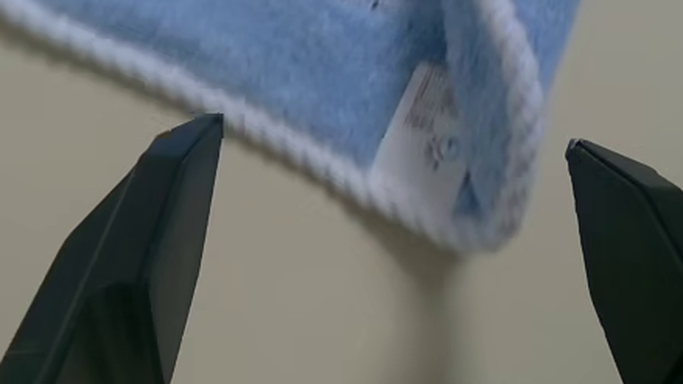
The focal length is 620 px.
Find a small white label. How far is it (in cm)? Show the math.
Pixel: (422, 156)
Edge pixels: (410, 189), (452, 97)
Apparent size = sqrt((452 - 410)**2 + (189 - 97)**2) = 101 px
Actual size ~ 2.7 cm
Distance = focal length * actual size / apparent size = 620 * 2.7 / 101 = 16.6 cm
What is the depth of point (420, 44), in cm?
17.0
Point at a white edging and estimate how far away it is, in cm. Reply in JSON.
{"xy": [168, 78], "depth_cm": 16.9}
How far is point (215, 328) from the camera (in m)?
0.16
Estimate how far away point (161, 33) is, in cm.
17.1
